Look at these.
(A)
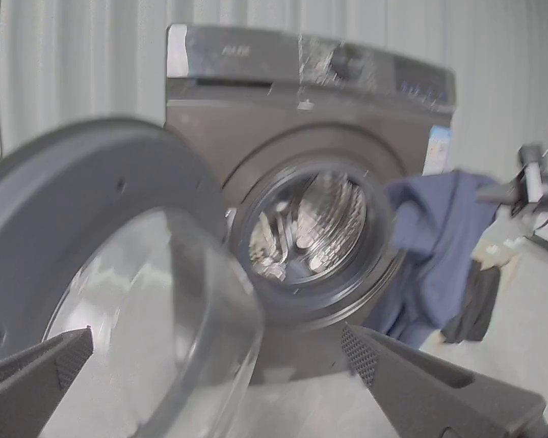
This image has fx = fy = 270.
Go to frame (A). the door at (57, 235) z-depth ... 4.8 in
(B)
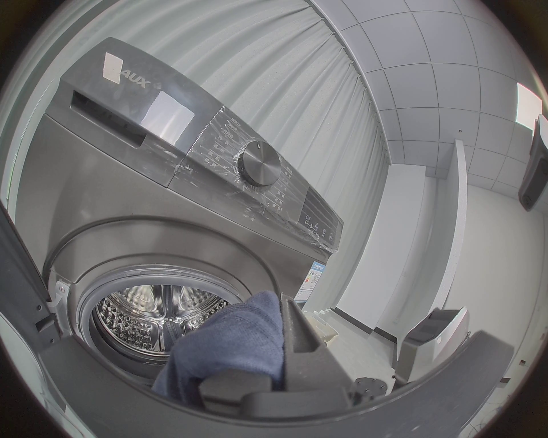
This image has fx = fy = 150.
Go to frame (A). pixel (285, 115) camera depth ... 16.4 in
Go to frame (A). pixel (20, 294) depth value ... 3.9 in
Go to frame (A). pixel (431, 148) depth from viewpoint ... 20.6 in
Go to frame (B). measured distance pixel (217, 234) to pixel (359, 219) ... 77.9 in
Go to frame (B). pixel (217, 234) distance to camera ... 7.2 in
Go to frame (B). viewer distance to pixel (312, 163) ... 41.6 in
